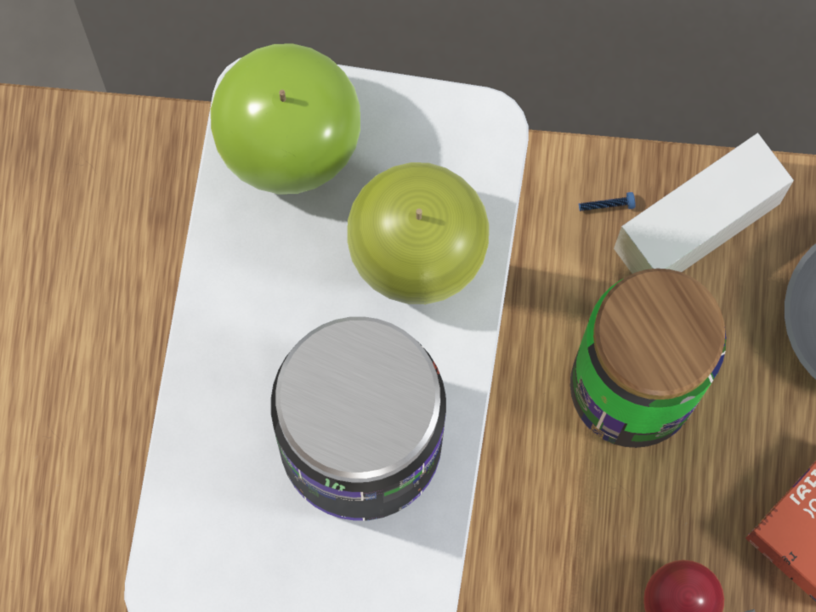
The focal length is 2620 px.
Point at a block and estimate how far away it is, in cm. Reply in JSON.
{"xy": [705, 210], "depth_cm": 141.6}
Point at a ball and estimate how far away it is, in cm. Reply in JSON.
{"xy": [683, 589], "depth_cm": 138.2}
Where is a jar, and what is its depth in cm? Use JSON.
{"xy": [647, 357], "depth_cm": 129.8}
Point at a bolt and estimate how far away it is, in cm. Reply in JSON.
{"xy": [609, 203], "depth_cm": 146.4}
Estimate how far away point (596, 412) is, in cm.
138.7
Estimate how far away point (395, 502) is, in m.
1.123
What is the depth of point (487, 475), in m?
1.437
